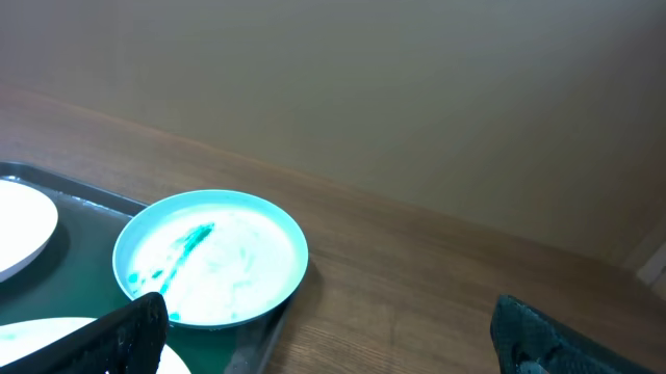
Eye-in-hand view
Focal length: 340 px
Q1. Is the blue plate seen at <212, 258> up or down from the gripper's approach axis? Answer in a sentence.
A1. In the gripper's own frame, pointing straight at the blue plate seen at <212, 258> requires the gripper to move down.

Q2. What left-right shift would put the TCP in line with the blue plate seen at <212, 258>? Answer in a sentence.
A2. The lateral offset of the blue plate seen at <212, 258> from the gripper fingertips is 12.1 cm left.

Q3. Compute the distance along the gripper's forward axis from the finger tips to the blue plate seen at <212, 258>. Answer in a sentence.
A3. Along where the gripper points, the separation between its tips and the blue plate seen at <212, 258> is 21.1 cm.

